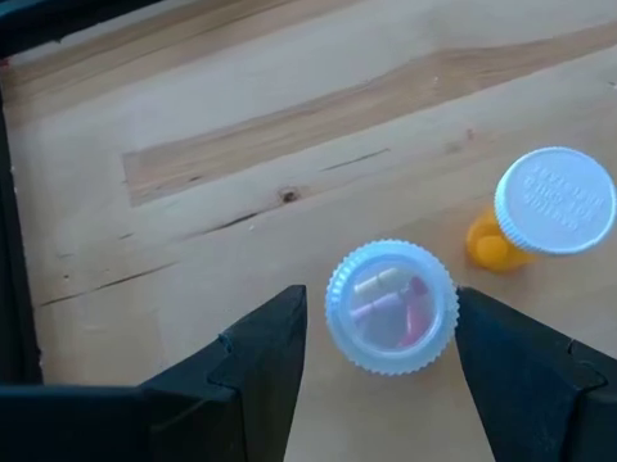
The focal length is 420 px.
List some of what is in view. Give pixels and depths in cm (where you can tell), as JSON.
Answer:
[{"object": "orange bottle", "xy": [550, 212], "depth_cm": 9.0}, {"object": "clear bottle", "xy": [390, 308]}]

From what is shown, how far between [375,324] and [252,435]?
0.04 m

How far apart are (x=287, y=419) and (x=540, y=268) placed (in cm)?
10.8

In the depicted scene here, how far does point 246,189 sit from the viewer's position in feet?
0.56

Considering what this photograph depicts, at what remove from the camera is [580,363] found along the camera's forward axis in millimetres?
62

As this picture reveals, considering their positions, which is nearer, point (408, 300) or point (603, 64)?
point (408, 300)

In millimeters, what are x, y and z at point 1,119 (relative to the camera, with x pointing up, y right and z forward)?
(50, -137, 200)

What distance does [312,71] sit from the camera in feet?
0.58

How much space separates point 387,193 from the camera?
0.16m

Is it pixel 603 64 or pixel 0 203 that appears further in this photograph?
pixel 0 203

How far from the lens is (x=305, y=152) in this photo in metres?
0.17

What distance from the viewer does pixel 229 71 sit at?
18.4cm

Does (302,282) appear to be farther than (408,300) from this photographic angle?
Yes

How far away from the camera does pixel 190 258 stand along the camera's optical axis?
0.17m

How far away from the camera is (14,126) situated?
20.0 cm

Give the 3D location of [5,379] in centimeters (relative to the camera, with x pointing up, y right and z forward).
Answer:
(-5.4, -10.9, 16.1)

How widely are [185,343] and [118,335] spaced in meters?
0.03

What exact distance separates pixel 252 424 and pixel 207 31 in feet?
0.58
